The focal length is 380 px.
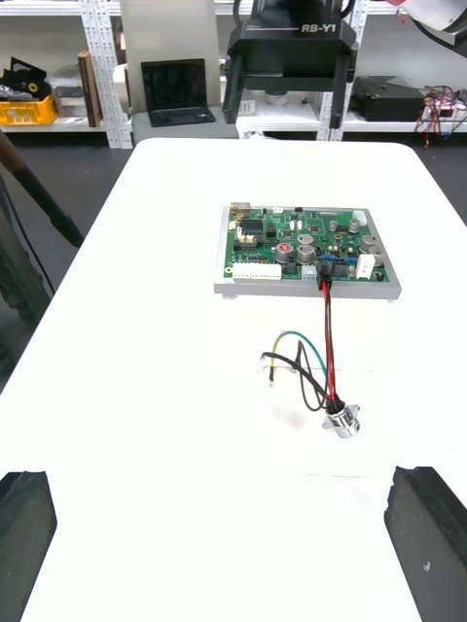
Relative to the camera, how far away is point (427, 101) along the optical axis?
246.7cm

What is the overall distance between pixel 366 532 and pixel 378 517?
21 mm

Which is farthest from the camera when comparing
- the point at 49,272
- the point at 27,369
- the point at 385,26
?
the point at 385,26

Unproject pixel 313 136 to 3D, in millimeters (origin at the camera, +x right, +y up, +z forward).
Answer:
(565, 1175, 2572)

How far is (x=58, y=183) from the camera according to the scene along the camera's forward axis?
7.144 feet

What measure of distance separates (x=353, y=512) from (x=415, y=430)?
13.1 centimetres

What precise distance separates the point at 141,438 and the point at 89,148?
2559 millimetres

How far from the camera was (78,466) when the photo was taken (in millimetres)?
421

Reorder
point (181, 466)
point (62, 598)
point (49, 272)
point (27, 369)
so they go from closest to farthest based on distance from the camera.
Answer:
point (62, 598), point (181, 466), point (27, 369), point (49, 272)

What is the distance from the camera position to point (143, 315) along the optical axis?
0.582 metres

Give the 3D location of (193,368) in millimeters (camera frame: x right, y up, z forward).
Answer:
(-50, -80, 514)

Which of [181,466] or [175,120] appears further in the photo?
[175,120]

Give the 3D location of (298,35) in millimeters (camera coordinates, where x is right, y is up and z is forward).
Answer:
(61, 248, 340)

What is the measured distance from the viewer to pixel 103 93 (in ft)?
7.622

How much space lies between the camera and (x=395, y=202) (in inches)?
32.10

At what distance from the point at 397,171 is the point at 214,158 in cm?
45.1

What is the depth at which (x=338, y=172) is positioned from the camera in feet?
2.986

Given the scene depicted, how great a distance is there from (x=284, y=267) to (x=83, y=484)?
321 millimetres

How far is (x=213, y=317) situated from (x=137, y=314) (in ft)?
0.381

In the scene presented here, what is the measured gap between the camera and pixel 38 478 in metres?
0.089

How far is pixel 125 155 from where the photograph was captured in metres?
2.457

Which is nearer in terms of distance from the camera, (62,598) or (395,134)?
(62,598)
